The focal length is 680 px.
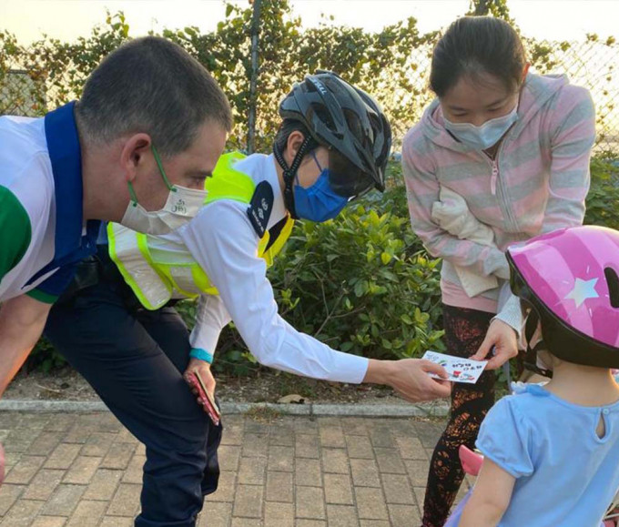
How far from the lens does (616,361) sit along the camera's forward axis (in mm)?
1665

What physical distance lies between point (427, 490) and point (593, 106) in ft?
5.45

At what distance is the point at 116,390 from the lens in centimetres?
230

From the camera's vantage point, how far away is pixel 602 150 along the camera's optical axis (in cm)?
707

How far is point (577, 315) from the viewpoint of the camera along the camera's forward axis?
165cm

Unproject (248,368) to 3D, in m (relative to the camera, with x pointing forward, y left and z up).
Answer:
(4.83, 0.43, -0.74)

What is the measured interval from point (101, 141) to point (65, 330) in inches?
34.8

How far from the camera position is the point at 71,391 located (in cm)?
461

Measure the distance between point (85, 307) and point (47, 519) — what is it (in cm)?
151

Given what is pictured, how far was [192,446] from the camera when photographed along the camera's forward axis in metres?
2.34

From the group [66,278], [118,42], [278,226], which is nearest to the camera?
[66,278]

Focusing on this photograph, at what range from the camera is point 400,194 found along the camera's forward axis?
5.91 metres

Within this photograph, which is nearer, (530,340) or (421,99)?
(530,340)

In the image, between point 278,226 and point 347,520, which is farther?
point 347,520

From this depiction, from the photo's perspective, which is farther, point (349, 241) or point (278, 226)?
point (349, 241)

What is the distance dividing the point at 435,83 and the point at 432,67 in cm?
5

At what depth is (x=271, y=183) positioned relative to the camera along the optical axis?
2.29 m

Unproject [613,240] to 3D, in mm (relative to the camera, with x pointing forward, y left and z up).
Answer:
(1736, -772, 58)

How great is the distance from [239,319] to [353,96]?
87 cm

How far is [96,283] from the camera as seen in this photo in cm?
234

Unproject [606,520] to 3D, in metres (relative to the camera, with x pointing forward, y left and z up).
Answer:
(2.19, -0.95, -0.82)

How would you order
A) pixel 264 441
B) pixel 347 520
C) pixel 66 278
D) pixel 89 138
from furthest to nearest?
1. pixel 264 441
2. pixel 347 520
3. pixel 66 278
4. pixel 89 138

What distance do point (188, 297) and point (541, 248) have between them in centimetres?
137
